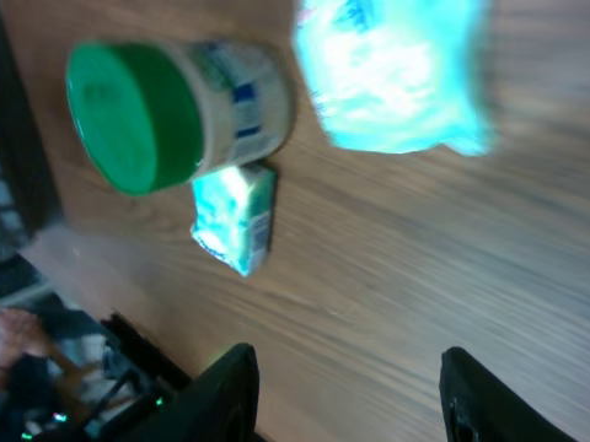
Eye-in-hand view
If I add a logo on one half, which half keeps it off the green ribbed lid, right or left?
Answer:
right
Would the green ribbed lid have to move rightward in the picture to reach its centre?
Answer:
yes
